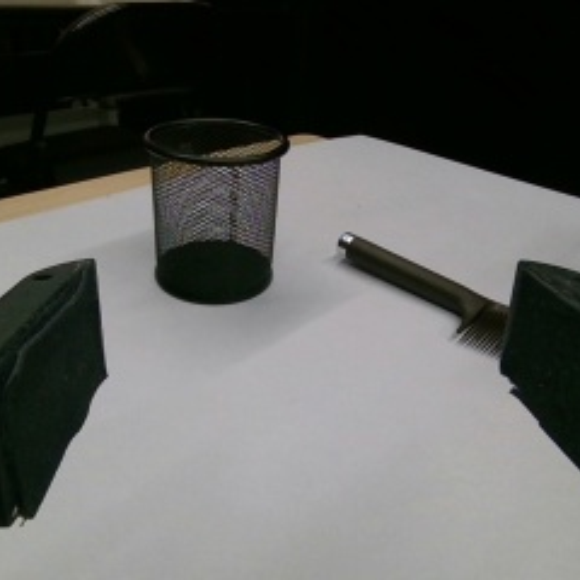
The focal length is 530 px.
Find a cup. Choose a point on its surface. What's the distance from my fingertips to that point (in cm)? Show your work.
Where the fingertips would meet: pixel (317, 299), depth ≈ 11.2 cm
Cup: pixel (213, 211), depth ≈ 31.1 cm
Forward = object depth - fingertip depth = 31.1 - 11.2 = 19.9 cm
Right of the fingertips ≈ -4.3 cm
Down from the fingertips ≈ -4.9 cm
Straight-line distance = √(forward² + right² + down²) = √(19.9² + (-4.3)² + (-4.9)²) = 20.9 cm
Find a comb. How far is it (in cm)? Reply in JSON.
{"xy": [428, 283], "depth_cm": 35.9}
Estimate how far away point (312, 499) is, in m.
0.223
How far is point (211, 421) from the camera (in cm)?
25.7
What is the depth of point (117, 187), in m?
0.565
